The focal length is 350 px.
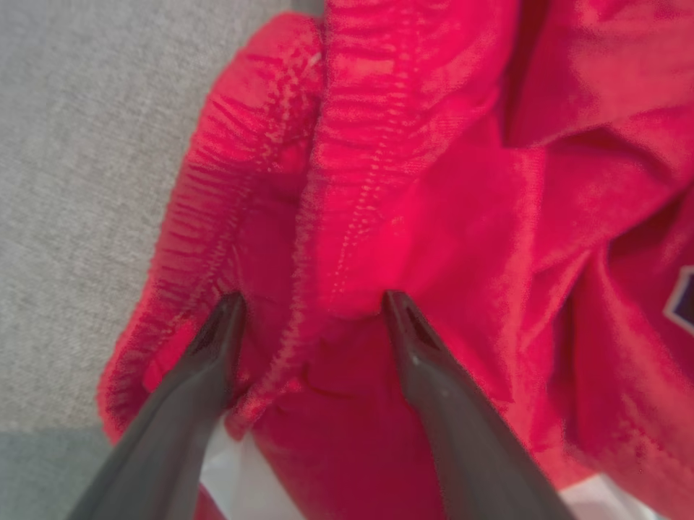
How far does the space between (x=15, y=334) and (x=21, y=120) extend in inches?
2.24

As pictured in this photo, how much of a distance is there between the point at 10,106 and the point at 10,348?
0.065 metres

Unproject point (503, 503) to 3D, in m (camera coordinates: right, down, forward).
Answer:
(0.024, 0.038, 0.053)

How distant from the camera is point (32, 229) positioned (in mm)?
87

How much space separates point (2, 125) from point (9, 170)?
0.012 meters

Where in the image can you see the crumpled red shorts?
[440,181]

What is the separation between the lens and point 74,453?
8.9 centimetres

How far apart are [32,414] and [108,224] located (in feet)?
0.191

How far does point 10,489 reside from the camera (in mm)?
87

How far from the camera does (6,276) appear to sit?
0.087m

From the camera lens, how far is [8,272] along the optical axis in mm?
88

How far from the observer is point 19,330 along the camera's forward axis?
8.7 cm

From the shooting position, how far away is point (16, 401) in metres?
0.087

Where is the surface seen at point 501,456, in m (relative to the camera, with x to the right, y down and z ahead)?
(0.026, 0.033, 0.059)

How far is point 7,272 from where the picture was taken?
0.087 m
